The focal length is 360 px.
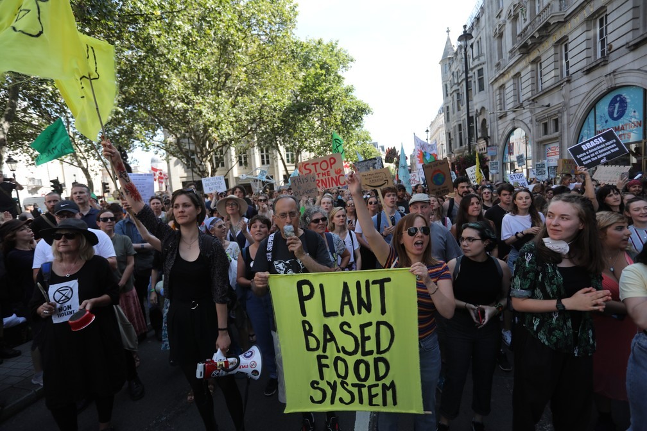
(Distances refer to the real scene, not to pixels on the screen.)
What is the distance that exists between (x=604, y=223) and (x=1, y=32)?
4.63 metres

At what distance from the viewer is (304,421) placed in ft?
10.3

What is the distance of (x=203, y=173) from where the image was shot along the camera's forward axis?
76.9ft

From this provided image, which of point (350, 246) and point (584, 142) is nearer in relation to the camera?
point (350, 246)

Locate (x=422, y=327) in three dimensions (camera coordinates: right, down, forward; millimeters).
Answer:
(710, 807, 2574)

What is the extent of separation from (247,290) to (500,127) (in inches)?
1288

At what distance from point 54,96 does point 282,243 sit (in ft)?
51.3

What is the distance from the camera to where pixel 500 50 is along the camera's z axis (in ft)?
102

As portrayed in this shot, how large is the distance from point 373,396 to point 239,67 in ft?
68.4

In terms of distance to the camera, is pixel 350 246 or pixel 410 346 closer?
pixel 410 346

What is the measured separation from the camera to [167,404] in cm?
384

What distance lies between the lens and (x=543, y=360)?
2324 millimetres

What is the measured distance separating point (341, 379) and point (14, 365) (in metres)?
5.03

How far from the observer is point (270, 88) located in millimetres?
22594

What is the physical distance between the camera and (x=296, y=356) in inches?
94.7

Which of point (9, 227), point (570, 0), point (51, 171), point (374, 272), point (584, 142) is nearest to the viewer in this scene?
point (374, 272)

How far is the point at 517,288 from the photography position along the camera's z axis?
7.89 feet

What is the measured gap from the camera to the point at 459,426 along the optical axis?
3.12 metres

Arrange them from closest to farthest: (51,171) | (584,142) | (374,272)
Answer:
(374,272)
(584,142)
(51,171)

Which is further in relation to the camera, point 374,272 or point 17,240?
point 17,240

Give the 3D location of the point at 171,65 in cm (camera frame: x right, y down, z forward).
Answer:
(-675, -666, 1588)

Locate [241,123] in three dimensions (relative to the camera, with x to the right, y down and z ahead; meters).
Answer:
(-4.97, -5.55, 21.52)

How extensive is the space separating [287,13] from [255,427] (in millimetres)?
23335
